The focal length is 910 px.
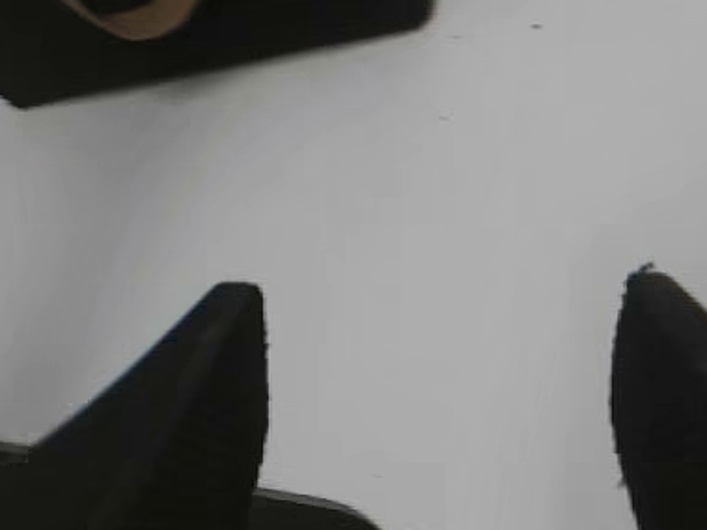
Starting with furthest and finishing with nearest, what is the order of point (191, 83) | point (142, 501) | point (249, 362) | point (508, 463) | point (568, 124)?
point (191, 83) > point (568, 124) > point (508, 463) > point (249, 362) > point (142, 501)

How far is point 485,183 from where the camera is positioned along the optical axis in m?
0.41

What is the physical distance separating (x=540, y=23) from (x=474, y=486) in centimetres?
22.9

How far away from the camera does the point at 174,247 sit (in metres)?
0.44

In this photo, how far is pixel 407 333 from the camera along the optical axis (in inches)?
15.20

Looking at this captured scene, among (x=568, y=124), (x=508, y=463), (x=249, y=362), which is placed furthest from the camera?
(x=568, y=124)

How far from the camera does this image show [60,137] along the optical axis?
495mm

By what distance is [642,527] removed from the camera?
0.11 m

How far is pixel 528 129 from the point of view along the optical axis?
1.366ft

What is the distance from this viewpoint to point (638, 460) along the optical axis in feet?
0.36

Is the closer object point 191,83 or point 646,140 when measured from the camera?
point 646,140

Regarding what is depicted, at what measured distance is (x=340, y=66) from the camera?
467 mm

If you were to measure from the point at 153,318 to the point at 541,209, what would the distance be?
179mm

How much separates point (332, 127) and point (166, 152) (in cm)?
8.6

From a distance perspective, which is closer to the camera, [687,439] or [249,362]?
[687,439]

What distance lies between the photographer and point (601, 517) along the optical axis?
33.0cm

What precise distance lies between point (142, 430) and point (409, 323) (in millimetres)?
304

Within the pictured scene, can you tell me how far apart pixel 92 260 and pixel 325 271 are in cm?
11.7

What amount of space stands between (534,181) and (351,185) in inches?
3.39

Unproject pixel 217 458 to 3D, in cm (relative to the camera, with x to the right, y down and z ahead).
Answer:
(-1.4, 2.0, 10.3)

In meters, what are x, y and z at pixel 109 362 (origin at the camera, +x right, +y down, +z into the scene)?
(-0.105, 0.041, 0.421)

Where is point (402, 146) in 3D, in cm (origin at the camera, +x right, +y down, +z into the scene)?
(2.3, -5.6, 43.2)
